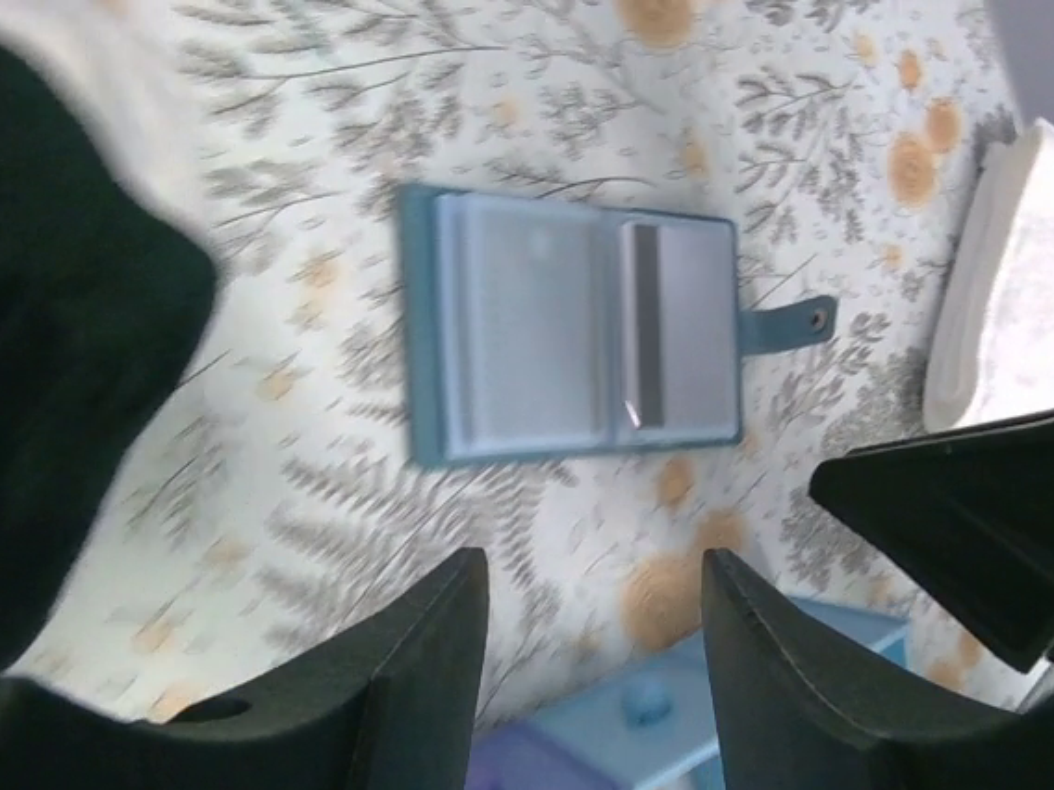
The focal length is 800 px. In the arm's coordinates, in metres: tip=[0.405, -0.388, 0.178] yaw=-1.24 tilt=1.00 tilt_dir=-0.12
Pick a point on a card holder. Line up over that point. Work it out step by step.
Card holder: at (579, 329)
Going straight down, the gripper lands at: (348, 503)
Gap right in the picture: about 0.087 m
Gap up in the picture: about 0.066 m
Picture right, in the arm's axes = (cos(yaw), sin(yaw)) = (cos(-1.24), sin(-1.24)) = (0.325, -0.946)
Picture up, in the arm's axes = (-sin(yaw), cos(yaw)) = (0.946, 0.325)
Move = gap right * picture right + gap up * picture up = 0.087 * (0.325, -0.946) + 0.066 * (0.946, 0.325) = (0.091, -0.061) m
New position = tip + move = (0.405, -0.388) + (0.091, -0.061) = (0.496, -0.449) m
Distance to move = sqrt(0.091^2 + (-0.061)^2) = 0.110 m
Lined up before the move (within 0.02 m)? 0.110 >= 0.02, so no
